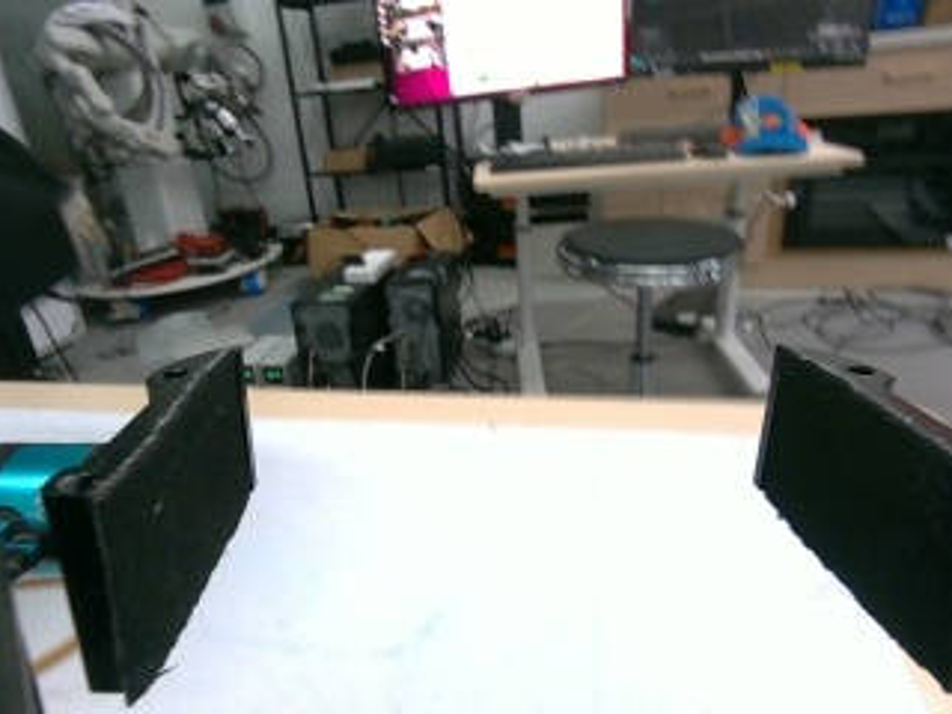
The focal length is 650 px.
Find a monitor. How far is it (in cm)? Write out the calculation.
Pixel: (474, 49)
Endpoints: (388, 53), (623, 53)
Size in the image = 623 - 388 = 235 px
Actual size ~ 59.1 cm
Depth = focal length * actual size / size in the image = 650 * 59.1 / 235 = 163.5 cm
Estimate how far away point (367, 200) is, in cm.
345.2
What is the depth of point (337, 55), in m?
3.115
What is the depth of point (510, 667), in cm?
27.7
